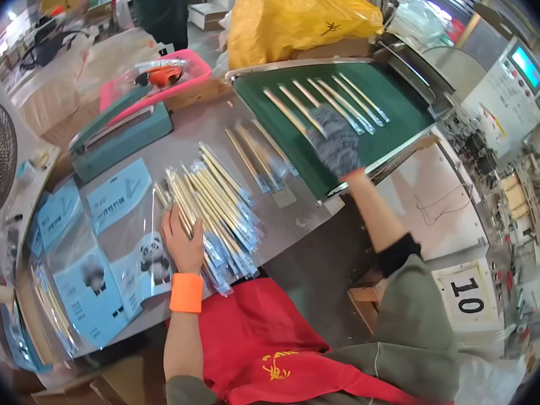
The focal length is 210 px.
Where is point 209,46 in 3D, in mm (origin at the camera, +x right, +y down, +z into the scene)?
(-567, -1455, 1492)

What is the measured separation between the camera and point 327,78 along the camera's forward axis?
1.751 feet

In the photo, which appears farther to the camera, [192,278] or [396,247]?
[396,247]

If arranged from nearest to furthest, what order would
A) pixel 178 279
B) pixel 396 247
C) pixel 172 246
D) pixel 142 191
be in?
pixel 178 279 → pixel 172 246 → pixel 142 191 → pixel 396 247

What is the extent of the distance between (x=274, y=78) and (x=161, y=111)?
0.31 metres

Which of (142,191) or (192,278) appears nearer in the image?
(192,278)

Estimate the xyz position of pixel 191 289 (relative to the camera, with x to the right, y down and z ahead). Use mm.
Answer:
(-137, 154, 325)

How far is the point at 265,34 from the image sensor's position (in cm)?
44.1

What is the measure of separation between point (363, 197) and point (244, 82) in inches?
15.65

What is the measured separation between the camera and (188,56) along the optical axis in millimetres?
553

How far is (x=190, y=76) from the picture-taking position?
541mm

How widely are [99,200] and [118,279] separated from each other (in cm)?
20.9

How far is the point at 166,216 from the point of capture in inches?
15.07

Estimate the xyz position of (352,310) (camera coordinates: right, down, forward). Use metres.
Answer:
(0.407, 0.539, 0.878)

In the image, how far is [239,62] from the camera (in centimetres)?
56.7

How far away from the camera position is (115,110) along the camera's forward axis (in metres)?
0.34

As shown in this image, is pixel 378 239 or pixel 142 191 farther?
pixel 142 191

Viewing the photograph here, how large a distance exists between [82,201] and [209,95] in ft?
1.58

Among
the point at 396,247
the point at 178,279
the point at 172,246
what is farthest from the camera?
the point at 396,247

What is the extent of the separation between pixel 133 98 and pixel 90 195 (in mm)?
272

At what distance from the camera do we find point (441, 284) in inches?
25.14

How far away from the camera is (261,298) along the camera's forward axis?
445mm

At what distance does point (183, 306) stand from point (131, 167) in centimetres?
36.0
